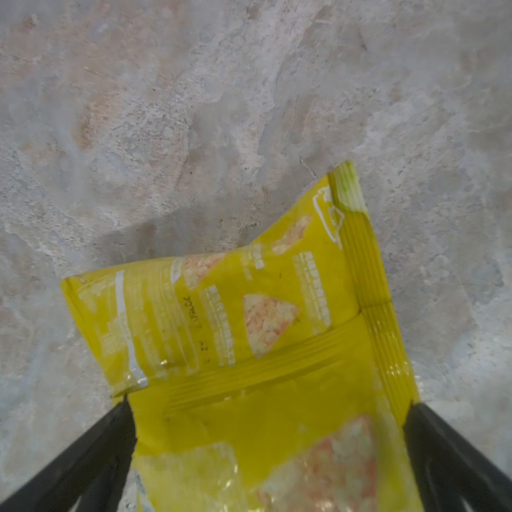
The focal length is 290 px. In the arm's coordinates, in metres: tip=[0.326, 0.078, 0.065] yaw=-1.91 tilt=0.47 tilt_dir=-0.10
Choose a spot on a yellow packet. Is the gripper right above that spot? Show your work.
Yellow packet: pixel (248, 347)
Going straight down, the gripper lands at: (280, 360)
Error right in the picture ≈ -0.009 m
Error up in the picture ≈ 0.018 m
Picture right, in the arm's axes = (cos(yaw), sin(yaw)) = (cos(-1.91), sin(-1.91)) = (-0.333, -0.943)
Picture up, in the arm's axes = (-sin(yaw), cos(yaw)) = (0.943, -0.333)
Move = error right * picture right + error up * picture up = -0.009 * (-0.333, -0.943) + 0.018 * (0.943, -0.333) = (0.020, 0.002) m
New position = tip + move = (0.326, 0.078) + (0.020, 0.002) = (0.346, 0.080) m
Distance to move = sqrt(0.020^2 + 0.002^2) = 0.02010 m
Lined up (within 0.02 m)? 0.02010 >= 0.02, so no
